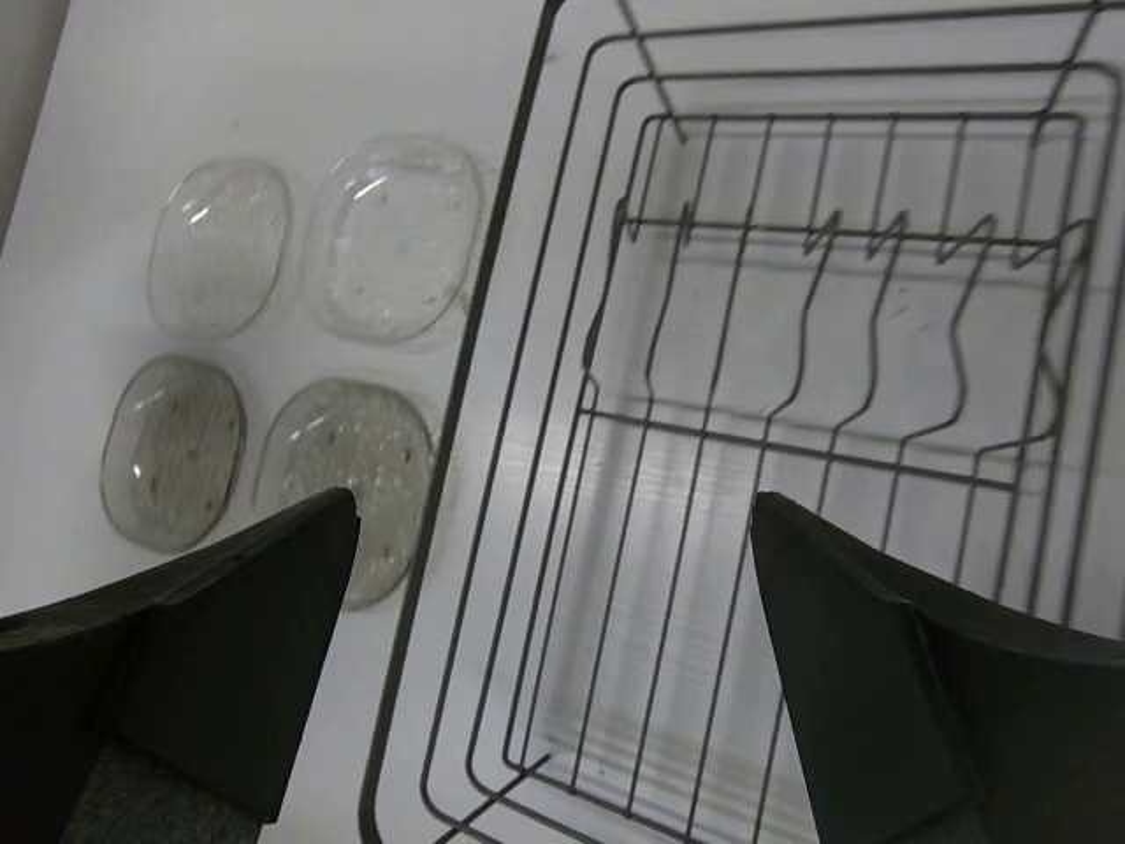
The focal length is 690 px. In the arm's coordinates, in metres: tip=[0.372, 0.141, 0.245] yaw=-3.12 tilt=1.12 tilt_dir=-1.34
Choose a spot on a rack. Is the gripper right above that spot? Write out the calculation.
Rack: pixel (821, 273)
Going straight down, the gripper lands at: (749, 537)
Gap right in the picture ≈ 0.044 m
Gap up in the picture ≈ 0.133 m
Picture right, in the arm's axes = (cos(yaw), sin(yaw)) = (cos(-3.12), sin(-3.12)) = (-1.000, -0.022)
Picture up, in the arm's axes = (-sin(yaw), cos(yaw)) = (0.022, -1.000)
Move = gap right · picture right + gap up · picture up = 0.044 · (-1.000, -0.022) + 0.133 · (0.022, -1.000) = (-0.041, -0.134) m
Goal = tip + move = (0.372, 0.141) + (-0.041, -0.134) = (0.331, 0.007) m
Distance to move = √((-0.041)² + (-0.134)²) = 0.140 m
Lined up (within 0.02 m)? 0.140 ≥ 0.02, so no
